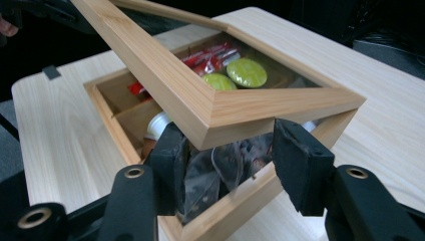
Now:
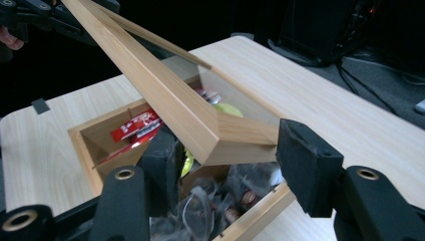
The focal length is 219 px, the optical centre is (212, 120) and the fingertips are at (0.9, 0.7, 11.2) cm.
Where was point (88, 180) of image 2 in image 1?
[108, 128]
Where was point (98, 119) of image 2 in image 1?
[116, 74]
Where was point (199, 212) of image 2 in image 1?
[228, 157]
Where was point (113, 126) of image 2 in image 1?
[130, 81]
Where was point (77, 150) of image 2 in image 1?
[94, 101]
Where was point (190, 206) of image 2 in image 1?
[218, 151]
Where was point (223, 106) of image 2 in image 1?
[242, 63]
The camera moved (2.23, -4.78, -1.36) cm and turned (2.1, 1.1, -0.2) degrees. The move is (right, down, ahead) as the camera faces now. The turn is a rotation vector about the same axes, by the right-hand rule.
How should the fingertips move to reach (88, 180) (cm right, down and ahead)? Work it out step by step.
Match in image 1: (108, 128)
Lens distortion: small
Without the rotation = (108, 128) rotated by (-2.1, -1.1, 0.2) degrees = (103, 136)
Parallax in y = 136 − 180 = -44 px
Pixels from centre = 136 − 120 = 16 px
Depth = (focal length × move down − pixels from centre × move ahead) ÷ parallax = (219 × (-4.78) − 16 × (-1.36)) ÷ (-44) = (-1046.82 − (-21.76)) ÷ (-44) = -1025.06 ÷ (-44) = 23.3 cm
Right of the camera = (x − centre x) × depth ÷ focal length = (88 − 212) × 23.3 ÷ 219 = -13.2 cm
Down from the camera = (y − centre y) × depth ÷ focal length = (180 − 120) × 23.3 ÷ 219 = 6.4 cm
Offset = (right, down, depth) − fingertips = (-13.2, 6.4, 23.3) − (0.9, 0.7, 11.2) = (-14.1, 5.7, 12.1) cm
Between the fingers? no
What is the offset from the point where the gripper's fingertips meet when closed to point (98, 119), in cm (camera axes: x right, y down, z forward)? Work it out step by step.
Match in image 1: (116, 74)
Lens distortion: small
Without the rotation = (116, 74) rotated by (-2.1, -1.1, 0.2) degrees = (112, 82)
Parallax in y = 82 − 119 = -37 px
Pixels from centre = 82 − 120 = -38 px
Depth = (focal length × move down − pixels from centre × move ahead) ÷ parallax = (219 × (-4.78) − (-38) × (-1.36)) ÷ (-37) = (-1046.82 − 51.68) ÷ (-37) = -1098.5 ÷ (-37) = 29.7 cm
Right of the camera = (x − centre x) × depth ÷ focal length = (98 − 212) × 29.7 ÷ 219 = -15.5 cm
Down from the camera = (y − centre y) × depth ÷ focal length = (119 − 120) × 29.7 ÷ 219 = -0.1 cm
Offset = (right, down, depth) − fingertips = (-15.5, -0.1, 29.7) − (0.9, 0.7, 11.2) = (-16.4, -0.8, 18.5) cm
Between the fingers? no
